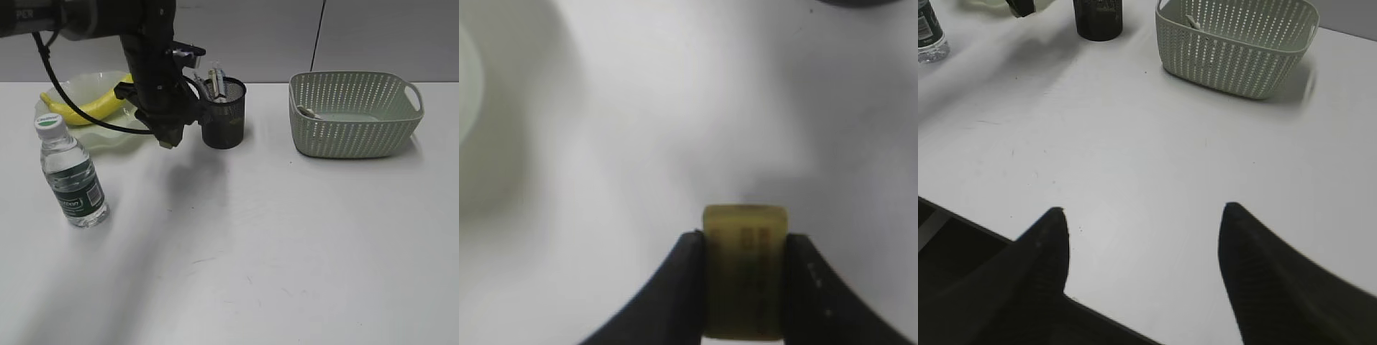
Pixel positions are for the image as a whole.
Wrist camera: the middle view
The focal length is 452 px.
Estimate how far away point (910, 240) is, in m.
0.18
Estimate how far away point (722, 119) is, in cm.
17.3
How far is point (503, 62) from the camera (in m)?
0.17
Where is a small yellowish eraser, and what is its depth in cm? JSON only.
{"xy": [743, 269], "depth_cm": 11.0}
